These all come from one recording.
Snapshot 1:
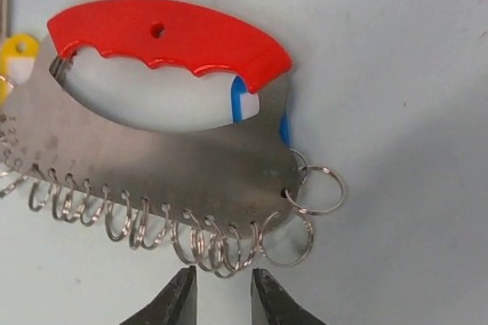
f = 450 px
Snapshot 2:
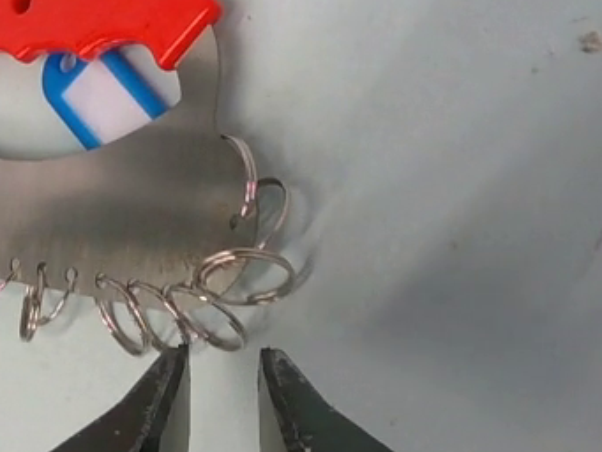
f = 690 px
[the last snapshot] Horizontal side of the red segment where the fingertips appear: right
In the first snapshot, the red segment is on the left.
